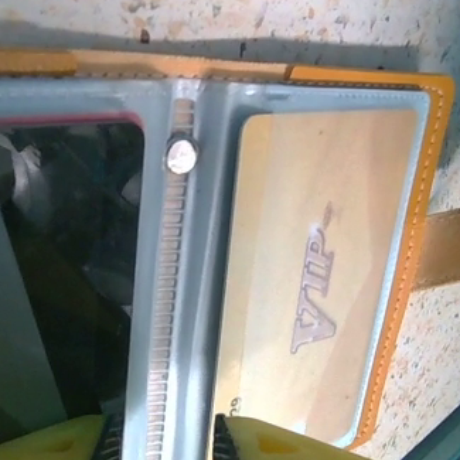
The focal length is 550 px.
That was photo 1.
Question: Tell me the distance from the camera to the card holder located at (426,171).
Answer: Approximately 0.133m.

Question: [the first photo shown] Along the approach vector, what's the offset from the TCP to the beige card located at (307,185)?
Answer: Approximately 0.034m.

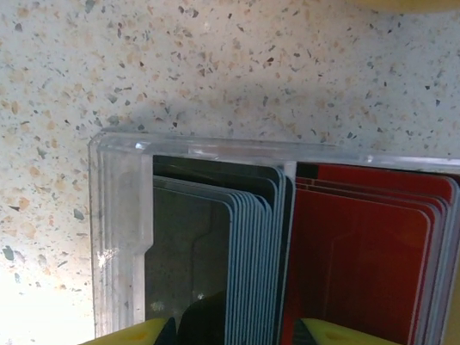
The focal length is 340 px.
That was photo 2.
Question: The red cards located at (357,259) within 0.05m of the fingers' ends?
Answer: Yes.

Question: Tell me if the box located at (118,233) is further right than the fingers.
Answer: No.

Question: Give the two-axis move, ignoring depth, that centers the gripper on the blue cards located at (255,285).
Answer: Right 0.005m; up 0.021m.

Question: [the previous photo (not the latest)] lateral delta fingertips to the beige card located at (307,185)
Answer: Right 0.027m.

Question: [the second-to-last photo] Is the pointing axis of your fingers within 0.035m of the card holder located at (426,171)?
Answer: No.

